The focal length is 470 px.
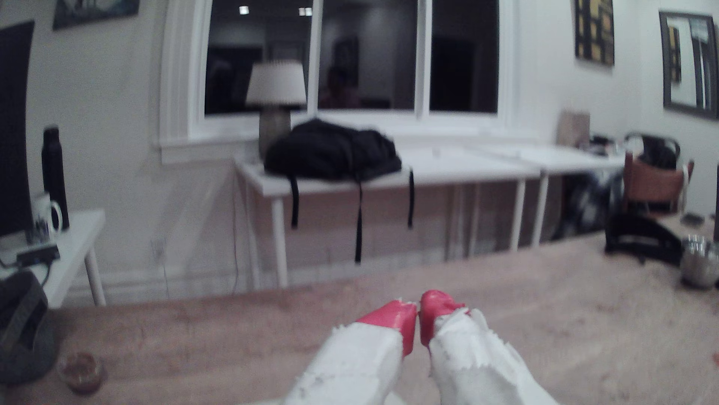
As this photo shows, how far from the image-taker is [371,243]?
182.9cm

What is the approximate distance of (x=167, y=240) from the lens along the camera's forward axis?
58.29 inches

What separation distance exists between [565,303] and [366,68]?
4.375ft

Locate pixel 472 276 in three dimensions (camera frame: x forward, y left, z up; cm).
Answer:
(62.2, -13.1, -9.0)

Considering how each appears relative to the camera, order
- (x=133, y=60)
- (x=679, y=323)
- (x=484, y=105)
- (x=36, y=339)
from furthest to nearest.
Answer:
(x=484, y=105)
(x=133, y=60)
(x=679, y=323)
(x=36, y=339)

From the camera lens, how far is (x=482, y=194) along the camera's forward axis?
6.507ft

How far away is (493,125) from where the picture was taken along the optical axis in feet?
6.376

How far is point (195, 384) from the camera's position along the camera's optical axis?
37.8 cm

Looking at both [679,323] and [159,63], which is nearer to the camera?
[679,323]

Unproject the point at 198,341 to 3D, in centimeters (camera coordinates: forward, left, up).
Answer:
(44.5, 19.2, -14.0)

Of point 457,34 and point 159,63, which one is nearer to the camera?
point 159,63

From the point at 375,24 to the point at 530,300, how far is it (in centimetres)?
138.0

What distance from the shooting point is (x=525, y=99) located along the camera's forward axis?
6.470ft

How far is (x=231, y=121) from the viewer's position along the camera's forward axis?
4.825 ft

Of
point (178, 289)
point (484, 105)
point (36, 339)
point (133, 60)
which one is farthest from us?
point (484, 105)

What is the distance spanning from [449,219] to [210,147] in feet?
3.356

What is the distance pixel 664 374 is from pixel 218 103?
1.493 meters

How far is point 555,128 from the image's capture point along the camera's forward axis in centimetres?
209.0

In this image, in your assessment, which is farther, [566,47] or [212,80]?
[566,47]

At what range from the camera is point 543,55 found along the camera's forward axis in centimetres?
196.2

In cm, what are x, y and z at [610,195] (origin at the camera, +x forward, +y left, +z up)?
(173.2, -98.4, 6.7)

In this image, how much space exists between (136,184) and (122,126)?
211 mm

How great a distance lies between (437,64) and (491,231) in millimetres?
790
